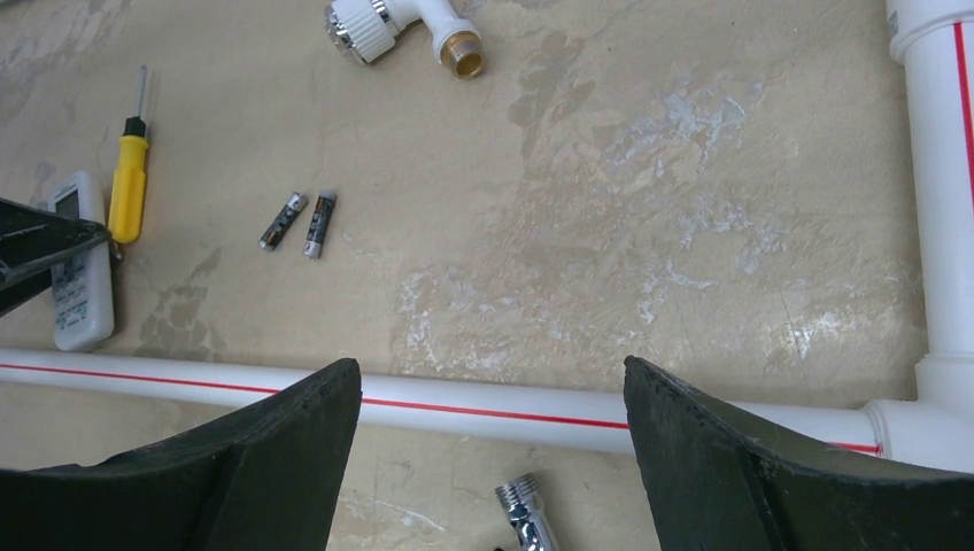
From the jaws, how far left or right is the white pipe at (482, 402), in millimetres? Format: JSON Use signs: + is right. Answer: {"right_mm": -4}
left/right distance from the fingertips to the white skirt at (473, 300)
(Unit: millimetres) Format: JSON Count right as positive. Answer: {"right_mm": null}
